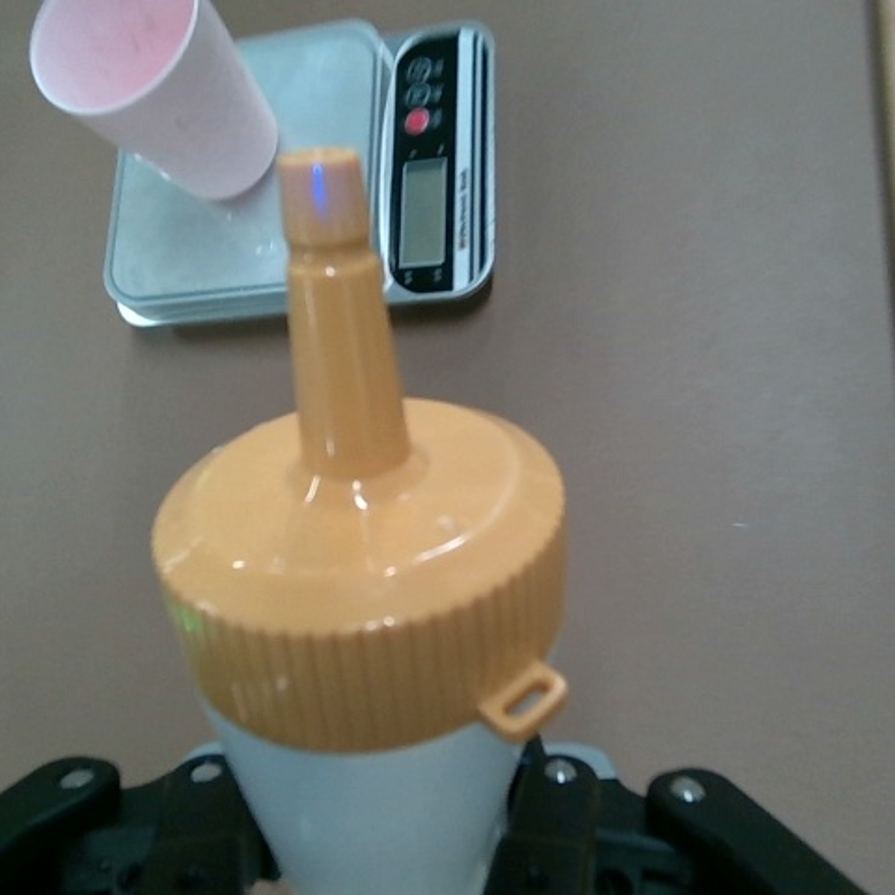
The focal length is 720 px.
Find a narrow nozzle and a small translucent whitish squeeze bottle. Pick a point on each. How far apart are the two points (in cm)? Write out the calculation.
Narrow nozzle: pixel (342, 344), depth ≈ 8.1 cm
Small translucent whitish squeeze bottle: pixel (358, 558), depth ≈ 7.9 cm
Gap in the image plane ≈ 2.4 cm
Depth gap = 8.1 - 7.9 = 0.2 cm
Distance = √(gap in the image plane² + depth gap²) = √(2.4² + 0.2²) = 2.4 cm
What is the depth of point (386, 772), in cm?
8.5
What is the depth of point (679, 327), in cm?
32.7
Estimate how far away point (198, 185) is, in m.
0.34
